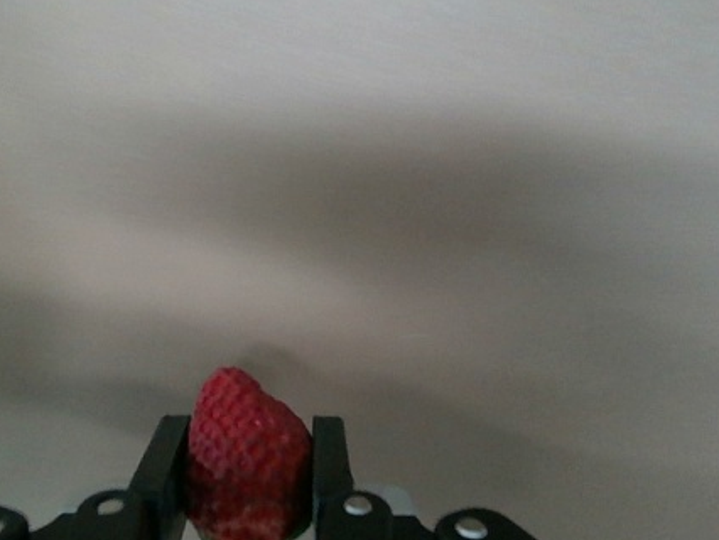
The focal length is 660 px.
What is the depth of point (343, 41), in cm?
15.7
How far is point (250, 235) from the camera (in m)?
0.171
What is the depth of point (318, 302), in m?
0.173
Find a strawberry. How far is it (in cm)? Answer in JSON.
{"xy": [248, 446], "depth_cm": 14.0}
